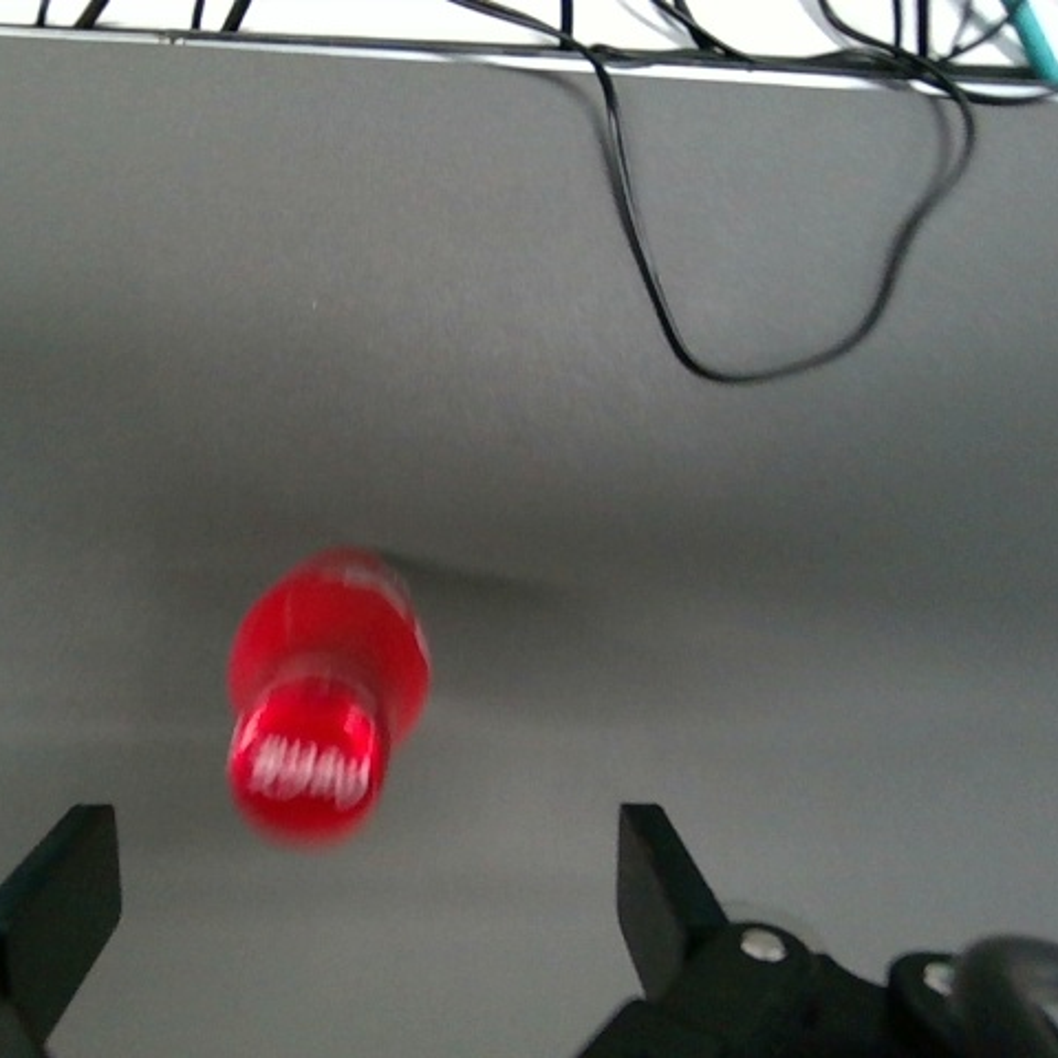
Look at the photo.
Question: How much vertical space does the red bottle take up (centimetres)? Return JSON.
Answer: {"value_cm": 17.8}

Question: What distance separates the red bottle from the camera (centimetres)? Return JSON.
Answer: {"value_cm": 16.5}

